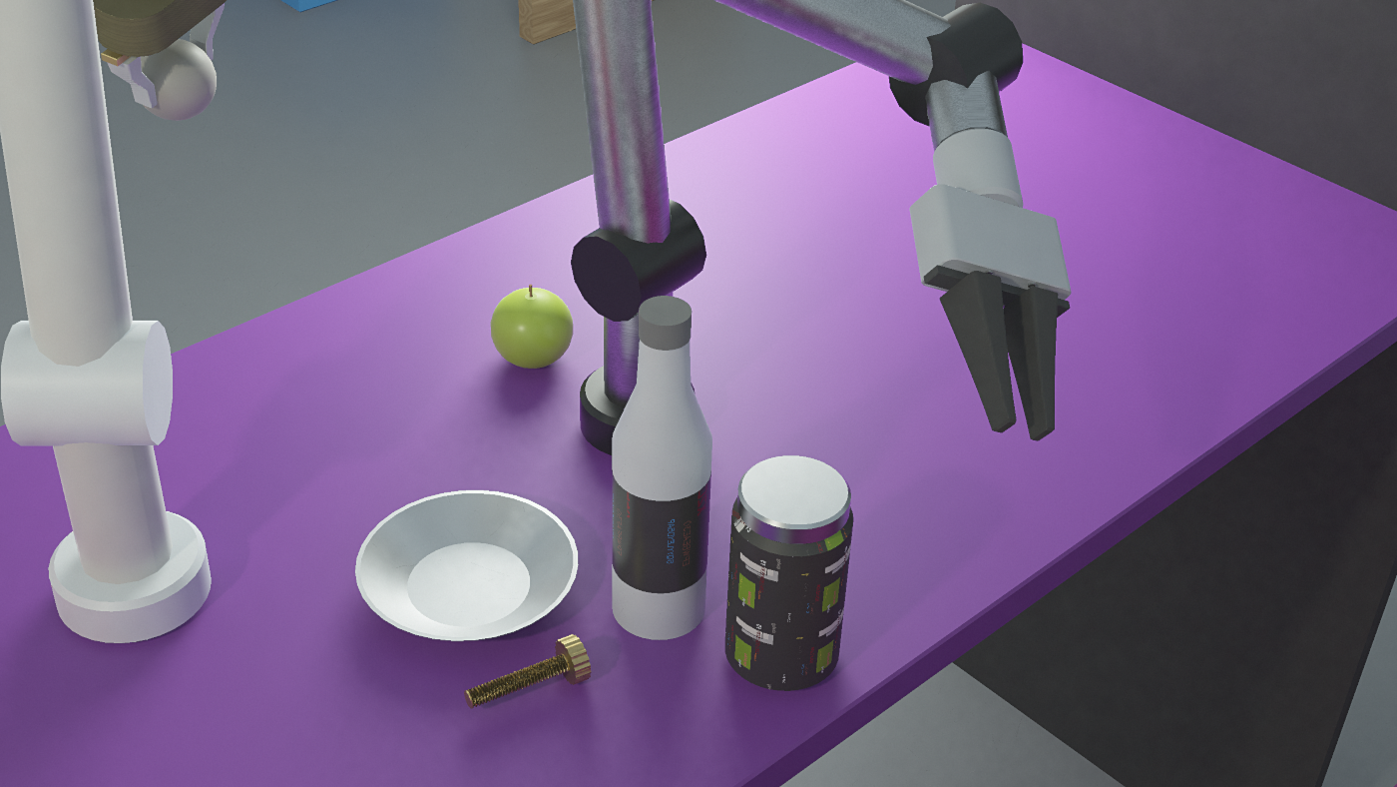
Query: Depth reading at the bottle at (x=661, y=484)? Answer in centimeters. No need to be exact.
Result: 107
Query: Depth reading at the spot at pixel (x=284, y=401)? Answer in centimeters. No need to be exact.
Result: 133
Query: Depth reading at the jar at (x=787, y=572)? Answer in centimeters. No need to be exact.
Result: 105
